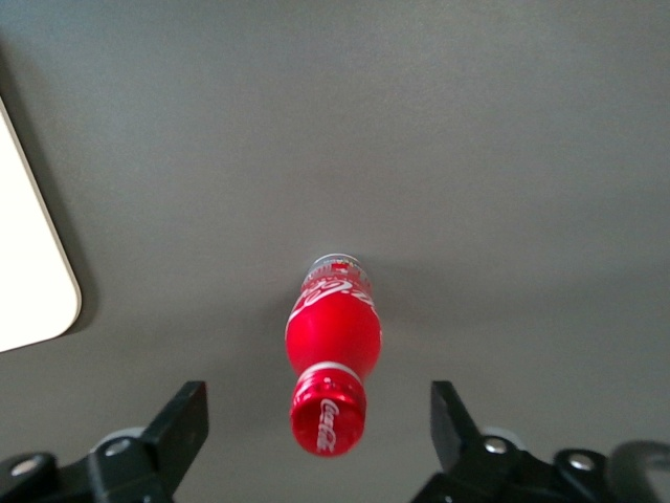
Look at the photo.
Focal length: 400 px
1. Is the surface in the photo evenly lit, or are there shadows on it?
There are soft shadows on the surface, including a darker one along the edge of the white object.
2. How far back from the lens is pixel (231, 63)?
~28.6 cm
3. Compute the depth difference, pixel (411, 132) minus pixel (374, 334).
~9.8 cm
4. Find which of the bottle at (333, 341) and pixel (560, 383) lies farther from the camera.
Pixel (560, 383)
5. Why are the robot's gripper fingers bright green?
The gripper fingers are not green; they are black.
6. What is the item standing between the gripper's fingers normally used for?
Holding a drink
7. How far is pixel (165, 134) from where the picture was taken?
~29.4 cm
